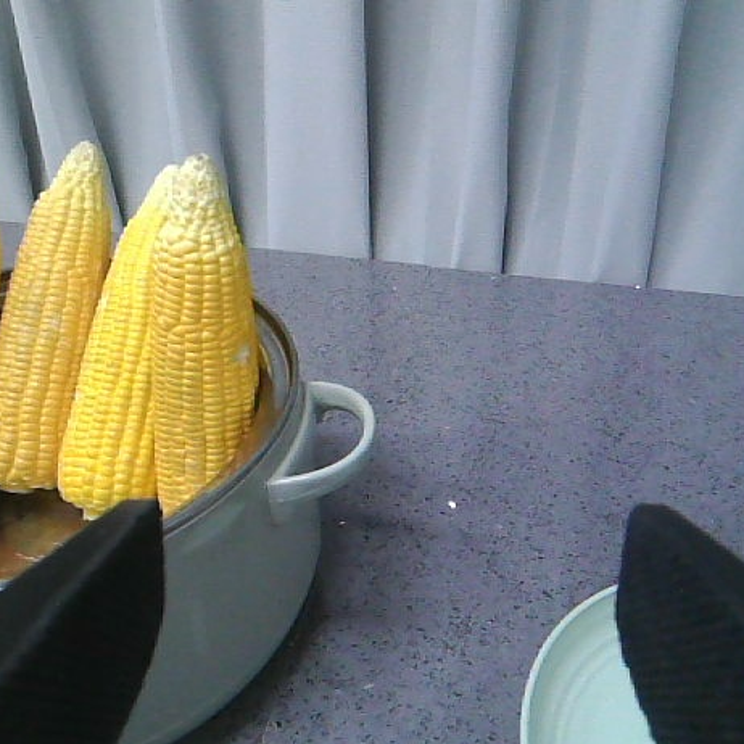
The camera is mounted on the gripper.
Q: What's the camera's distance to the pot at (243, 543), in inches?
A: 12.4
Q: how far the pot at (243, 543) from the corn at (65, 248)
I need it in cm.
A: 18.5
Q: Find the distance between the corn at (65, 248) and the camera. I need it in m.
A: 0.399
